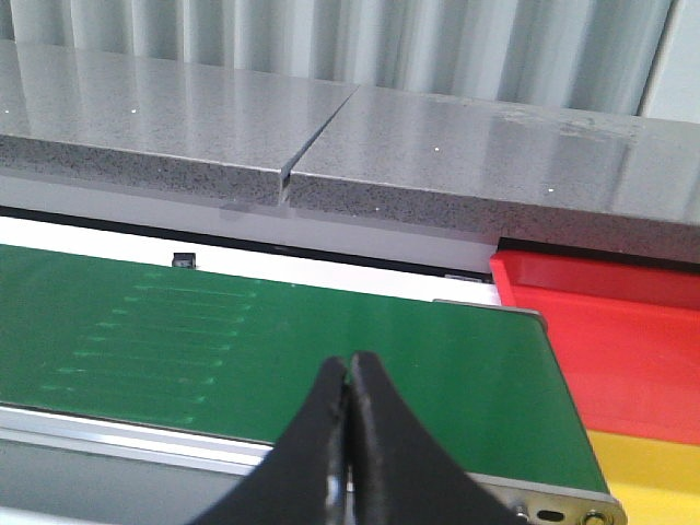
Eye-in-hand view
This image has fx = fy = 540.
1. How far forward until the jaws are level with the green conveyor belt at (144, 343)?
About 17 cm, forward only.
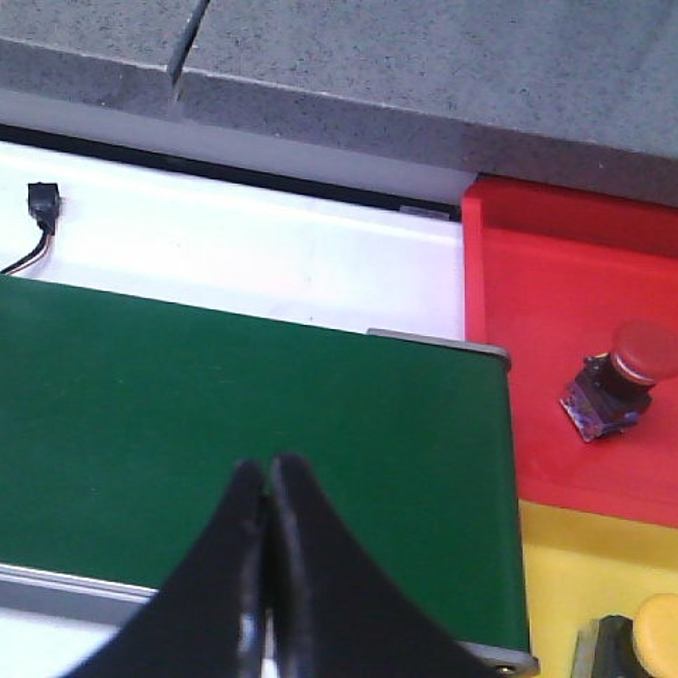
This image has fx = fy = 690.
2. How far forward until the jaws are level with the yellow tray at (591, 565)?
About 21 cm, forward only.
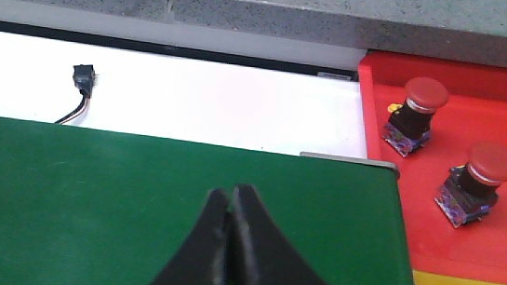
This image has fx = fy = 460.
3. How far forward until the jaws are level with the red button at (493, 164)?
About 22 cm, forward only.
